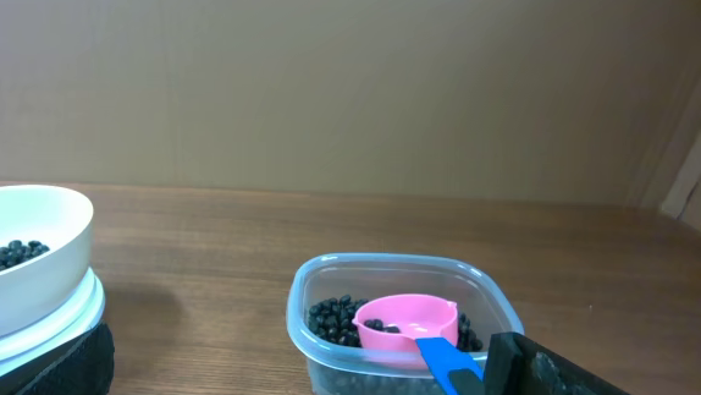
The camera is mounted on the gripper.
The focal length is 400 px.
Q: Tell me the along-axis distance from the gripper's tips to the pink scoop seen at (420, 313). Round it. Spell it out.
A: eighteen centimetres
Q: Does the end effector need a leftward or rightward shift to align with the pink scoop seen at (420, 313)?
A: right
